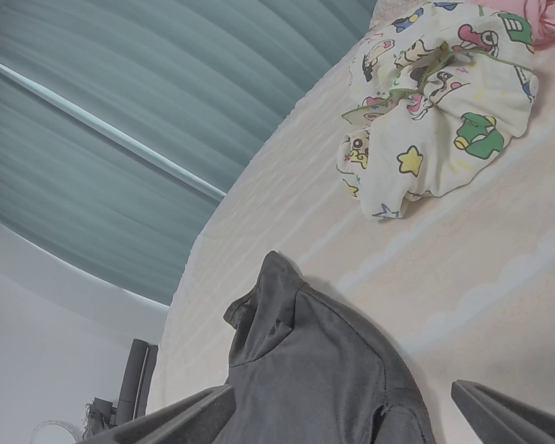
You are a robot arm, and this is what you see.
For this image, determine the depth of the spot at pixel (x=256, y=282). In centimeters, please.
38.5 cm

For this image, determine the depth of the spot at pixel (x=489, y=319). In centimeters, please.
8.9 cm

For this image, determine the depth of the spot at pixel (x=125, y=181). In centimeters, please.
172.1 cm

For this image, determine the depth of the spot at pixel (x=322, y=243). In centimeters, please.
27.5 cm

